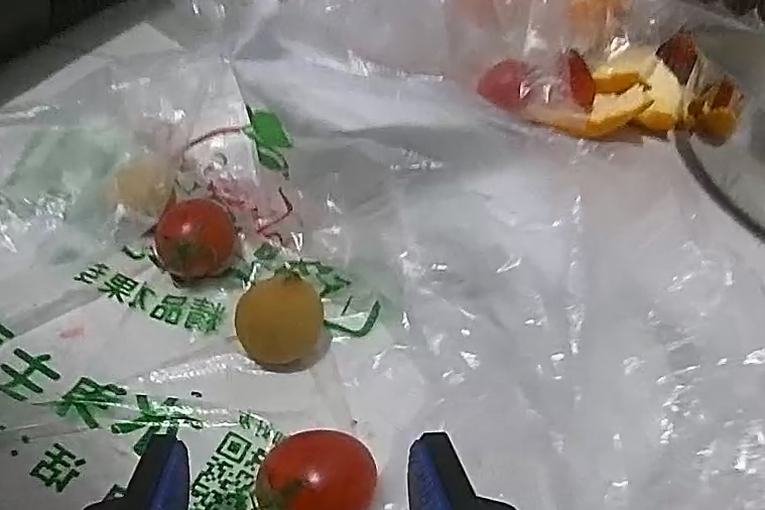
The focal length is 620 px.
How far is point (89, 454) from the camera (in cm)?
16.0
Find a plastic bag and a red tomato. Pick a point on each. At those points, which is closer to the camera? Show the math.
Plastic bag: pixel (66, 373), depth ≈ 17.9 cm
Red tomato: pixel (317, 481), depth ≈ 13.2 cm
Depths: 13.2 < 17.9
Closer to the camera: red tomato
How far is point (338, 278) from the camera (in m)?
0.201
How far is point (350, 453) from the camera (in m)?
0.138
